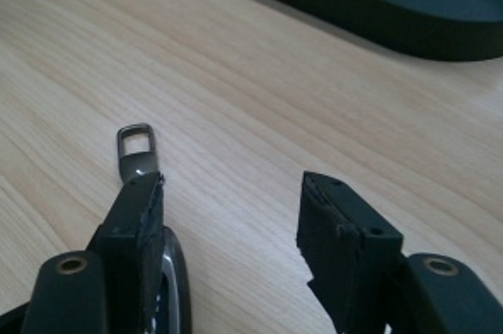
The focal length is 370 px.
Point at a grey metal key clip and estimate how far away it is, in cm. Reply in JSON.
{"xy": [138, 162], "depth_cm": 19.9}
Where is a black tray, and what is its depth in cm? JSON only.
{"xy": [450, 21], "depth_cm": 20.0}
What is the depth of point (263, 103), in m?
0.221
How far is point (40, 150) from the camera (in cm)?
22.0
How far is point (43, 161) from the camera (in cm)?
21.6
